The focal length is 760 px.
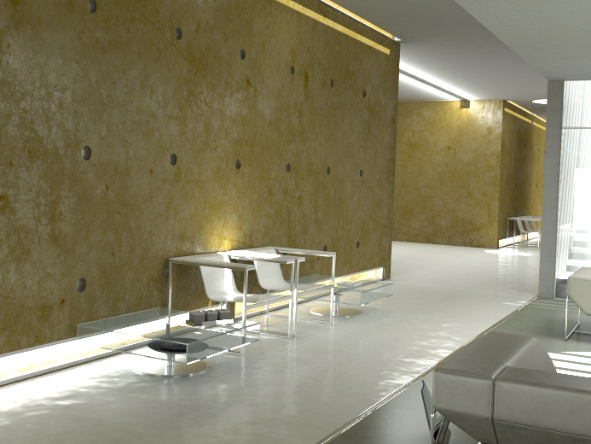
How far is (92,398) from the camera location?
4.44m

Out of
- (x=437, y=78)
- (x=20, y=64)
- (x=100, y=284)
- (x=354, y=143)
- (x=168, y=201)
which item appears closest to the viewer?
(x=20, y=64)

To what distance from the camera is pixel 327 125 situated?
856cm

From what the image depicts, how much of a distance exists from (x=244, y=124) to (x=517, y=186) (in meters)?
13.1

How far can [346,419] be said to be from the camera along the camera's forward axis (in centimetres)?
429

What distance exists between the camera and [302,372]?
17.3 ft

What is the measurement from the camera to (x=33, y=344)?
188 inches

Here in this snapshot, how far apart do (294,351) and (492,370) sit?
9.49 ft

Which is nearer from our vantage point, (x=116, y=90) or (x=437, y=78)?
(x=116, y=90)

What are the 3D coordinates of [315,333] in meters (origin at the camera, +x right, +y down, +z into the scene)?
(0.17, 0.97, 6.65)

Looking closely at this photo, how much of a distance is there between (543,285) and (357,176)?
269 cm

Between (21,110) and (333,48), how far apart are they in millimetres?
4716

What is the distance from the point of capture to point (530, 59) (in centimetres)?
799

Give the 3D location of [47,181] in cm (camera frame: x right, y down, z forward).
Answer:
(-159, -26, 478)

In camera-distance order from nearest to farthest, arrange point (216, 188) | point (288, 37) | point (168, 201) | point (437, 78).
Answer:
point (168, 201) < point (216, 188) < point (288, 37) < point (437, 78)

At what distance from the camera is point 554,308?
8721 millimetres

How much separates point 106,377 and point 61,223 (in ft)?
3.42

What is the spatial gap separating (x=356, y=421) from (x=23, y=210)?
236 centimetres

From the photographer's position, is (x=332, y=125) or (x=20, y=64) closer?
(x=20, y=64)

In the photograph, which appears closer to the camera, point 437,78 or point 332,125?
point 332,125

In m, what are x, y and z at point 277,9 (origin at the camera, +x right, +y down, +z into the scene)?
(-0.18, -2.08, 7.35)

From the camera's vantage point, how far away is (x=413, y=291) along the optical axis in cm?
957

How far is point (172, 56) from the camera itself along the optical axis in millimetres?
5875
